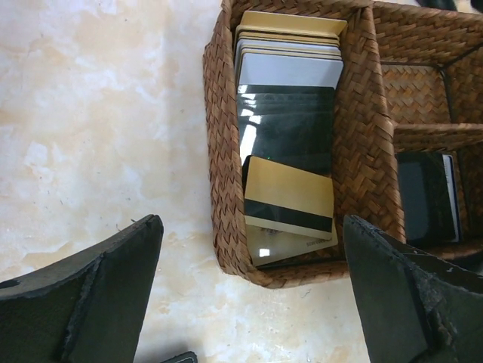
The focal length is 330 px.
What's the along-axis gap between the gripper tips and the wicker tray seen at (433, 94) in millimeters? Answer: 209 mm
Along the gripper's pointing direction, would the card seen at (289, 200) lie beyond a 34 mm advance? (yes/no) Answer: yes
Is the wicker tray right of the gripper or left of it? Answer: right
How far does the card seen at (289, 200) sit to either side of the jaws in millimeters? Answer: 31 mm right
